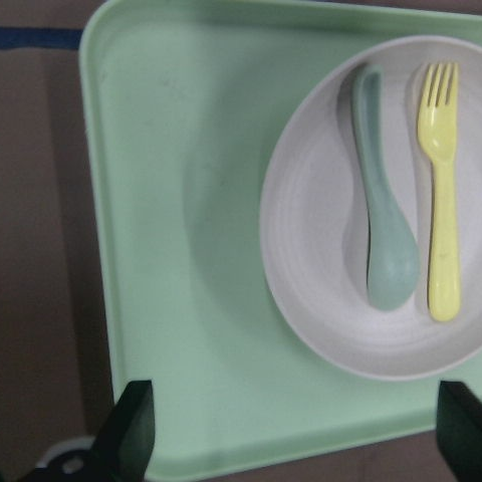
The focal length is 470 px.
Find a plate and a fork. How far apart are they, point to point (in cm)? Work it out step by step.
Plate: pixel (314, 226), depth: about 28.7 cm
Fork: pixel (439, 97), depth: about 28.8 cm
Gap in the image plane: about 11.0 cm
Depth gap = 28.8 - 28.7 = 0.1 cm
Total distance = sqrt(gap in the image plane^2 + depth gap^2) = sqrt(11.0^2 + 0.1^2) = 11.0 cm
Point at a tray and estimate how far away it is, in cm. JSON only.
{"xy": [196, 84], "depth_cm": 25.7}
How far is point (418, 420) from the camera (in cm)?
33.8
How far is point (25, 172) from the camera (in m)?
0.243
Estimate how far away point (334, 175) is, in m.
0.286
